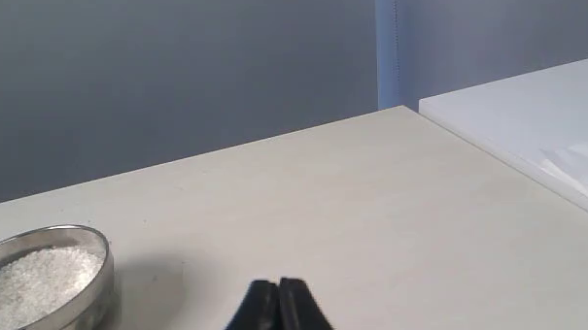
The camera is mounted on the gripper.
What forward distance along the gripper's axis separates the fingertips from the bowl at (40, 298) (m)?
0.240 meters
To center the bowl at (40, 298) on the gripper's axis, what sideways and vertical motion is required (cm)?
left: 19.4 centimeters; down: 15.3 centimeters
